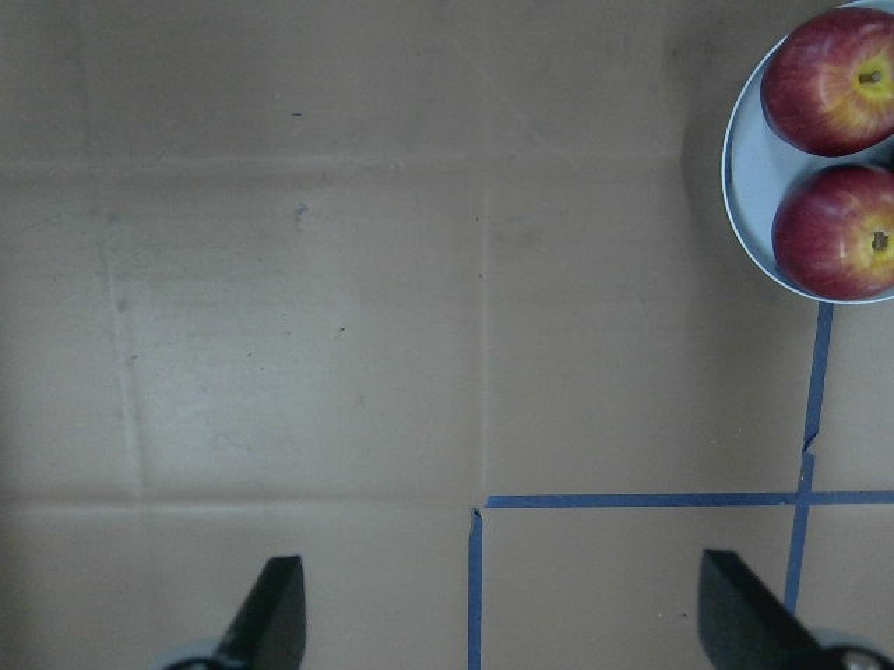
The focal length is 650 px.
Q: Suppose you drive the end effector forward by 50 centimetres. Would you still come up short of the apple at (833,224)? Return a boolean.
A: False
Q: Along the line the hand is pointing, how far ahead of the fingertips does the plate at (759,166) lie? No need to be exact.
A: 27 centimetres
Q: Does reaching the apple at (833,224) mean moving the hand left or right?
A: Right
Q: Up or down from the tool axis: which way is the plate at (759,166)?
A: Up
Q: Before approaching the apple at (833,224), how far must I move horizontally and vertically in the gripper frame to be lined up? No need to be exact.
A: 20 centimetres right, 10 centimetres up
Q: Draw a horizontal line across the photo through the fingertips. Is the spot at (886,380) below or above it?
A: Above
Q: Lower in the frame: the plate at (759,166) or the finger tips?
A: The finger tips
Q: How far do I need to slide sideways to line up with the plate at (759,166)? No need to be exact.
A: 18 centimetres right
